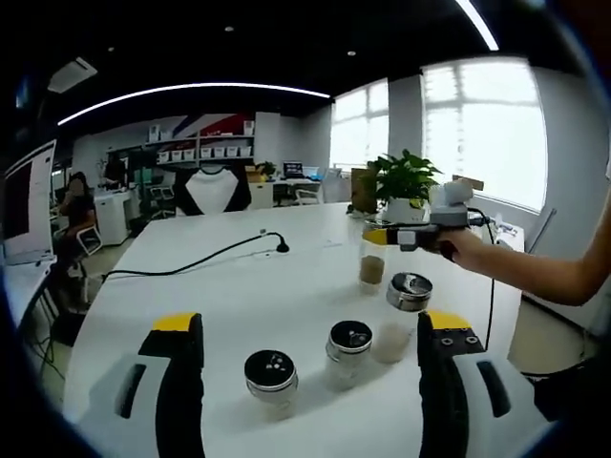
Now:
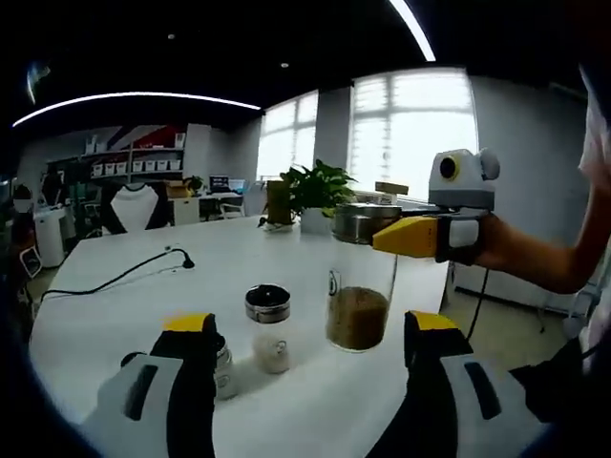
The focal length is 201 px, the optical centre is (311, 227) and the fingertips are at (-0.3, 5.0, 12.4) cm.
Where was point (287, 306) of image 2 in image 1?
[429, 295]
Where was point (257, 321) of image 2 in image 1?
[397, 307]
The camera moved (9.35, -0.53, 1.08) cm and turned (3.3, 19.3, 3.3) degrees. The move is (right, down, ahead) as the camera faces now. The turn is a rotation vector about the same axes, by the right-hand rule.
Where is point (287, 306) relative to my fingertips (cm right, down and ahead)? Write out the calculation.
Same point in image 1: (429, 295)
Lens distortion: too large to triangulate
Depth ≈ 21.0 cm
Right of the camera ≈ -2.7 cm
Down from the camera ≈ 8.8 cm
Offset = (right, down, depth) - fingertips = (-2.7, 8.8, 21.0) - (-0.3, 5.0, 12.4) = (-2.4, 3.8, 8.6) cm
Is that point where the fingertips would close? no
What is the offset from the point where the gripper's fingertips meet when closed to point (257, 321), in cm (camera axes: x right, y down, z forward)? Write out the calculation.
Same point in image 1: (397, 307)
Lens distortion: too large to triangulate
Depth ≈ 19.9 cm
Right of the camera ≈ -6.0 cm
Down from the camera ≈ 10.4 cm
Offset = (right, down, depth) - fingertips = (-6.0, 10.4, 19.9) - (-0.3, 5.0, 12.4) = (-5.7, 5.4, 7.5) cm
Is that point where the fingertips would close? no
